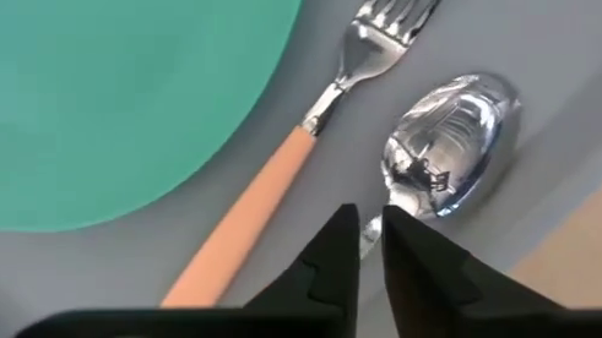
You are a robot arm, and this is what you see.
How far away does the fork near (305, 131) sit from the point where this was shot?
Approximately 0.159 m.
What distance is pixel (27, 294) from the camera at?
It's 0.205 m away.
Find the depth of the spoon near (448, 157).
About 0.150 m from the camera.
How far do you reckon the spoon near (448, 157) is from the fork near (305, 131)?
About 0.056 m, straight-line.
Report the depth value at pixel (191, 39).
About 0.161 m.
